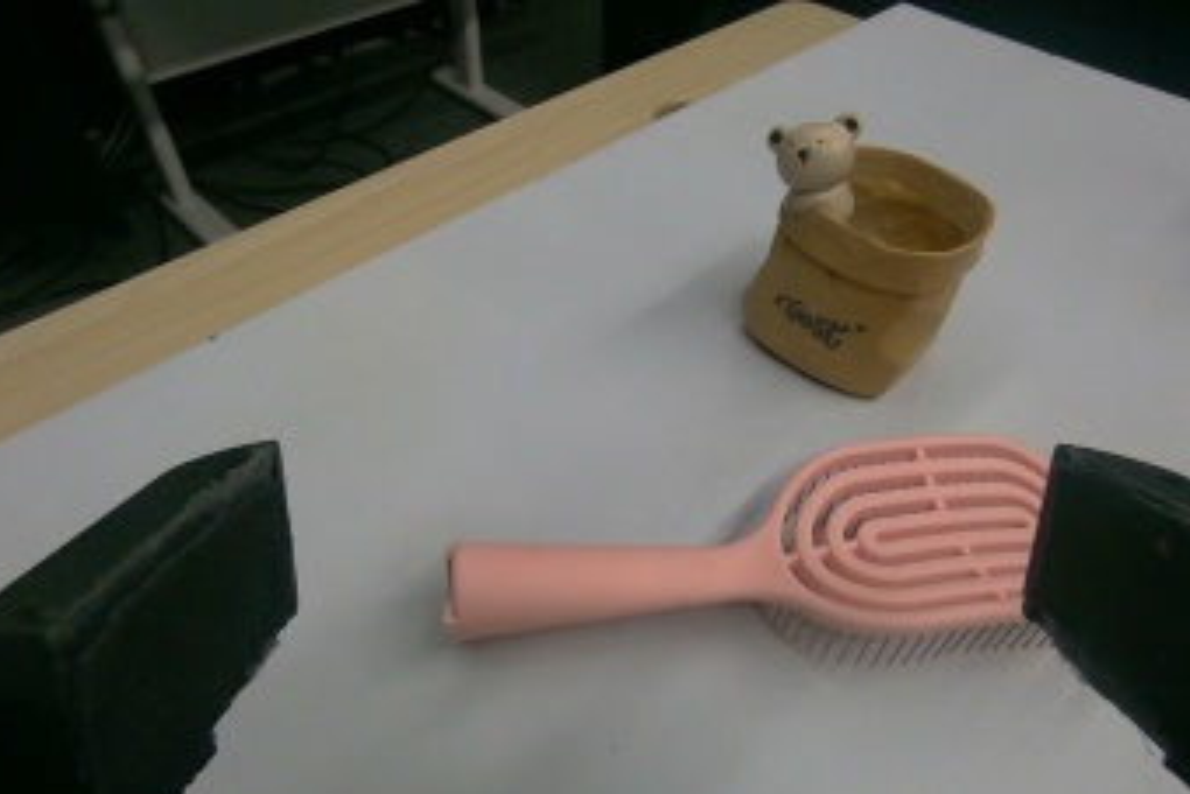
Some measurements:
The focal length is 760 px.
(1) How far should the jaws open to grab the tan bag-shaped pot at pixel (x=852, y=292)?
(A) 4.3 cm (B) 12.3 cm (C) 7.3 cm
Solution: (C)
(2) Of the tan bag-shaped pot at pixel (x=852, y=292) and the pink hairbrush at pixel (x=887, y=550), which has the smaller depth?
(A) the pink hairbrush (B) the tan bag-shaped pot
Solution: (A)
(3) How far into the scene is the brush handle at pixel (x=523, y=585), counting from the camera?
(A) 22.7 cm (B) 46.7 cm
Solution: (A)
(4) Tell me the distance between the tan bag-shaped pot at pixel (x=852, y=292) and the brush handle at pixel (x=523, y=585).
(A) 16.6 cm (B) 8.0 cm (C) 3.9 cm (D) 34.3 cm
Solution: (A)
